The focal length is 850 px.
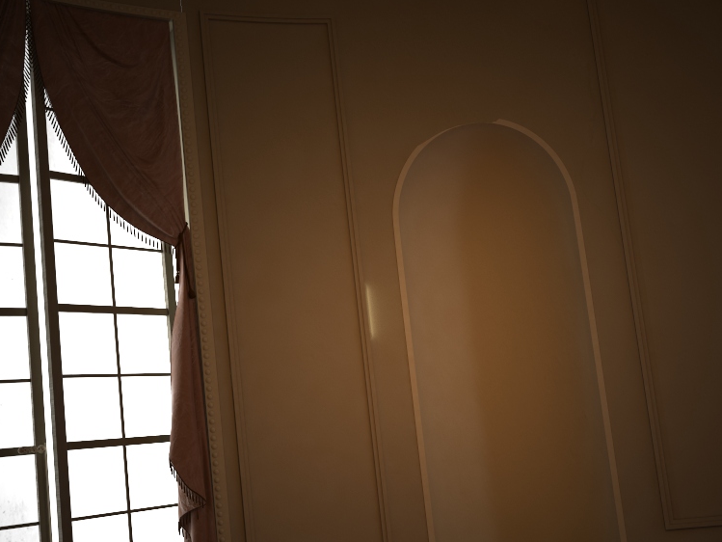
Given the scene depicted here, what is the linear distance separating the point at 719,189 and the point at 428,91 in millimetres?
1562

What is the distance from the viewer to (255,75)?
14.7ft

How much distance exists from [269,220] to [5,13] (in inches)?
58.1

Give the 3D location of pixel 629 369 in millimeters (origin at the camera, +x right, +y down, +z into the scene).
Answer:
(1338, 490, 4178)

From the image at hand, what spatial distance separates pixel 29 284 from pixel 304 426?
4.64 feet

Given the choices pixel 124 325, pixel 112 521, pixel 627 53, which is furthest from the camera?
pixel 627 53

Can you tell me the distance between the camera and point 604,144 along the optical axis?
14.5 ft

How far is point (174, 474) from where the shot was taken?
380 cm

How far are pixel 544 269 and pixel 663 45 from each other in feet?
4.22

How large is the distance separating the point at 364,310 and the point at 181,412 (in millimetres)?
1030

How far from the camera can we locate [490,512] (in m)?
4.54

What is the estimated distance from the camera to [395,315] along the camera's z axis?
4.32 metres

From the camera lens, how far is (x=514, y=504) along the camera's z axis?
4563mm

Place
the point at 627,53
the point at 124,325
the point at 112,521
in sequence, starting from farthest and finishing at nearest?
the point at 627,53, the point at 124,325, the point at 112,521

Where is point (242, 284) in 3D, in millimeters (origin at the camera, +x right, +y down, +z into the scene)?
(-576, 66, 4198)

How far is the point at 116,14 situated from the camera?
170 inches

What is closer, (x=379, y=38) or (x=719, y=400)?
(x=719, y=400)

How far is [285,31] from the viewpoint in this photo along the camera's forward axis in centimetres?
457

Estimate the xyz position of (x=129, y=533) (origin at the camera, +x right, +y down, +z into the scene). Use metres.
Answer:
(-1.06, 1.20, 3.86)

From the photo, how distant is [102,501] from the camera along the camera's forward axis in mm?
3816

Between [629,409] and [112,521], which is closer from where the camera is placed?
[112,521]

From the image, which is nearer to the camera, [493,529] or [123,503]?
[123,503]

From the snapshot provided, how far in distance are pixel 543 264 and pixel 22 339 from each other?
2.67 m
